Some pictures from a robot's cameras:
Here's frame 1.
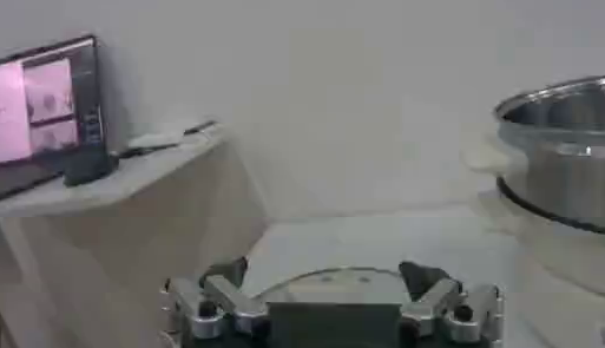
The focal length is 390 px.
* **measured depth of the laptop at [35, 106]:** 0.847 m
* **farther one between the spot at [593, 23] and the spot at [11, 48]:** the spot at [11, 48]
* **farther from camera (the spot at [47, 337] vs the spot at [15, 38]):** the spot at [47, 337]
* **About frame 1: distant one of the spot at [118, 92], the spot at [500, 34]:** the spot at [118, 92]
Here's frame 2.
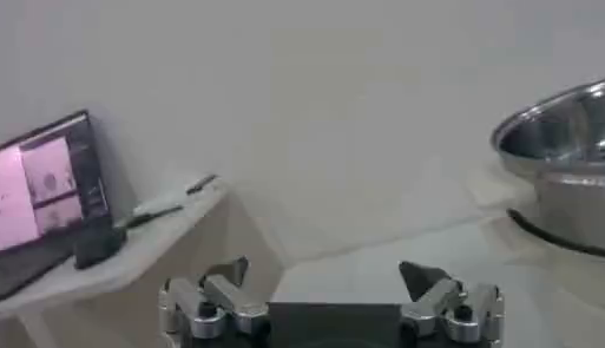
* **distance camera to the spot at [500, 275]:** 0.532 m
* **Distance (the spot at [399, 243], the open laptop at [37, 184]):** 0.779 m
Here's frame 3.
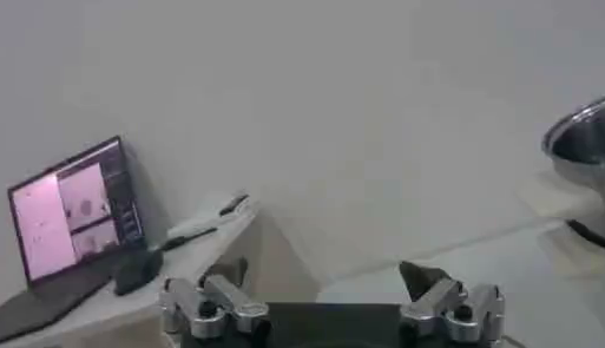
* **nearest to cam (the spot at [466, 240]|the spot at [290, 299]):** the spot at [466, 240]
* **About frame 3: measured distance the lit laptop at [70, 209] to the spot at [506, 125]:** 0.901 m
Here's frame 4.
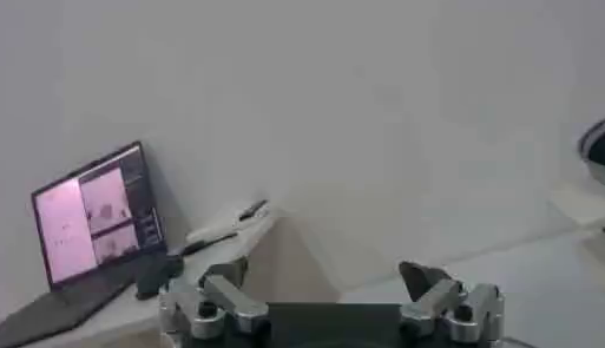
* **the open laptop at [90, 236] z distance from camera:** 0.883 m
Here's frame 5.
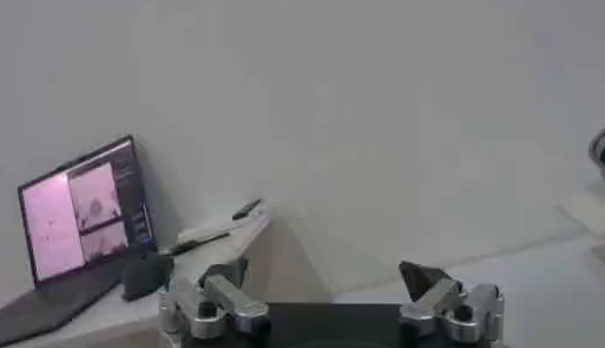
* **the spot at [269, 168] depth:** 0.737 m
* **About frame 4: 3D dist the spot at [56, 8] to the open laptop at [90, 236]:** 0.501 m
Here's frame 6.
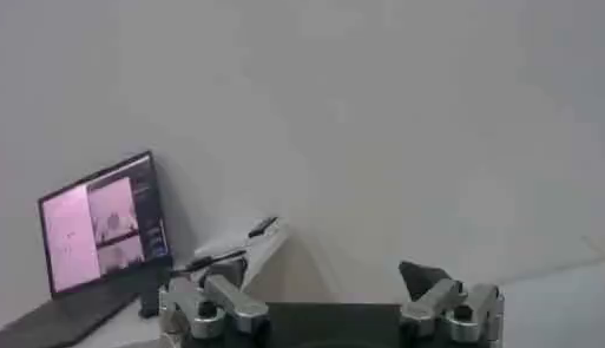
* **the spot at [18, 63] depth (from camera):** 0.914 m
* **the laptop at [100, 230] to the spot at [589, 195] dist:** 0.929 m
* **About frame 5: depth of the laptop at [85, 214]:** 0.850 m
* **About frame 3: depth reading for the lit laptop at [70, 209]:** 0.875 m
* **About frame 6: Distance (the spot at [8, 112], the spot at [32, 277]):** 0.427 m
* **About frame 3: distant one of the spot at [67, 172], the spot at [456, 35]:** the spot at [67, 172]
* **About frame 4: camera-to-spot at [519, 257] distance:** 0.617 m
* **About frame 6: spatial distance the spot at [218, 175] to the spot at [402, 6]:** 0.455 m
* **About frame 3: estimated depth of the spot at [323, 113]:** 0.700 m
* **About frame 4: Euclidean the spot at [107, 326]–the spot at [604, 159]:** 0.622 m
